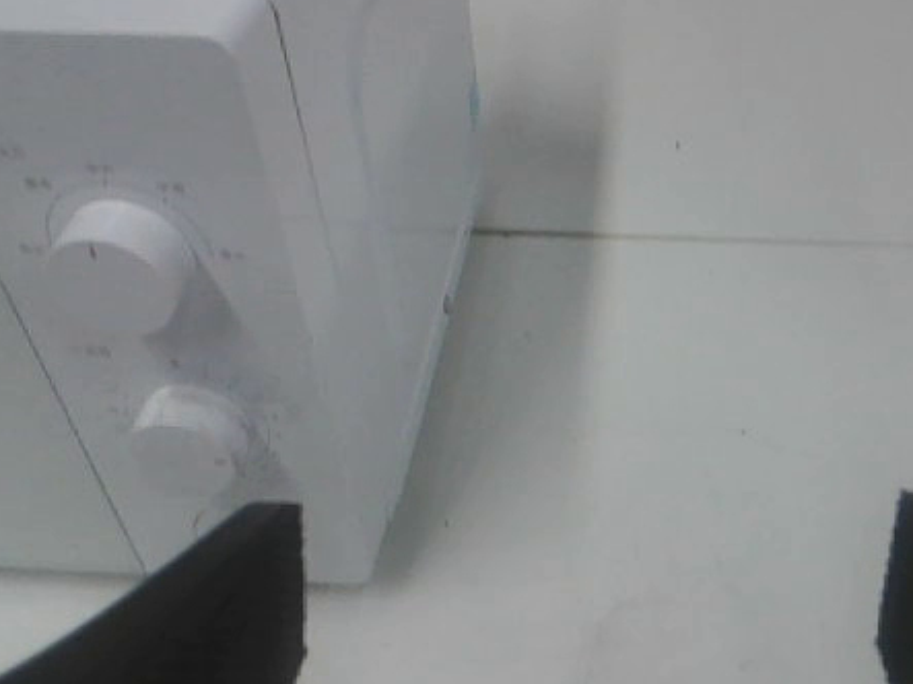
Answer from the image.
> How far is the knob located at [120, 264] in front of your fingers, counting only the gripper's forward direction?
A. 17.6 centimetres B. 9.4 centimetres
A. 17.6 centimetres
> What direction, left or right, puts the gripper in line with the knob located at [120, 264]?
A. left B. right
A. left
